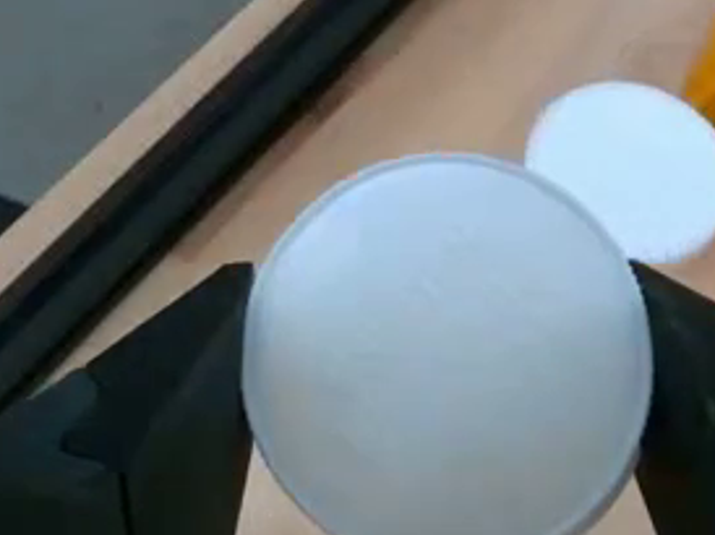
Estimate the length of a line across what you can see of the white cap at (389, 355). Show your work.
True size: about 4.4 cm
Endpoints: (243, 379), (645, 314)
Size in pixels = sqrt((645 - 243)^2 + (379 - 314)^2) = 407 px
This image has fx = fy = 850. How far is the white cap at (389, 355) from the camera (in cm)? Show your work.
Distance = focal length * true size / size in pixels = 850 * 4.4 / 407 = 9.2 cm
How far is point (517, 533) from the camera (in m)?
0.09
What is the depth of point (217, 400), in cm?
8.3
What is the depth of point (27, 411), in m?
0.07
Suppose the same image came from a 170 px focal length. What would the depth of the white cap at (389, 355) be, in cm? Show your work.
Distance = focal length * true size / size in pixels = 170 * 4.4 / 407 = 1.8 cm
